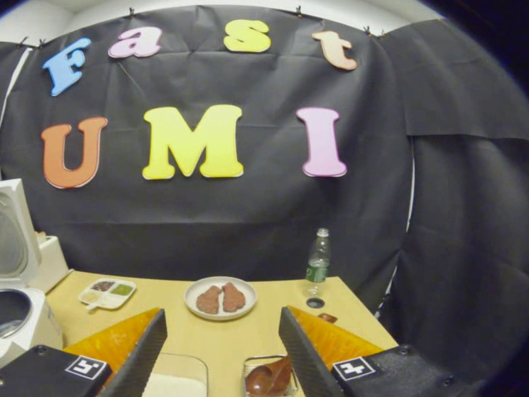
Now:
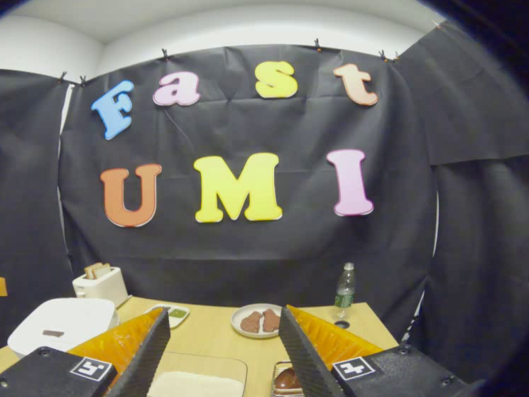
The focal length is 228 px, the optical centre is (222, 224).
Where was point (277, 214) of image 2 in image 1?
[238, 171]
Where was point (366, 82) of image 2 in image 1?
[345, 49]
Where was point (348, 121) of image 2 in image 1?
[323, 82]
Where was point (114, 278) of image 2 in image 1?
[51, 248]
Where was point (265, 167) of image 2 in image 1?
[226, 119]
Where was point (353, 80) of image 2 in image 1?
[333, 45]
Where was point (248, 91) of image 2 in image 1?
[214, 45]
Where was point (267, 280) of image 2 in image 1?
[224, 249]
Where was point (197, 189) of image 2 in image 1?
[146, 142]
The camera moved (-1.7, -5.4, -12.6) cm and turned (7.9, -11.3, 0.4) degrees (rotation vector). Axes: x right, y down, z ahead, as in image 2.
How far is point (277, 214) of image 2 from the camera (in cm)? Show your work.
Match in image 1: (238, 171)
Lens distortion: too large to triangulate
Estimated depth ≈ 88.8 cm
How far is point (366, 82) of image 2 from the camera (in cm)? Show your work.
Match in image 1: (345, 49)
Lens distortion: too large to triangulate
Estimated depth ≈ 78.1 cm
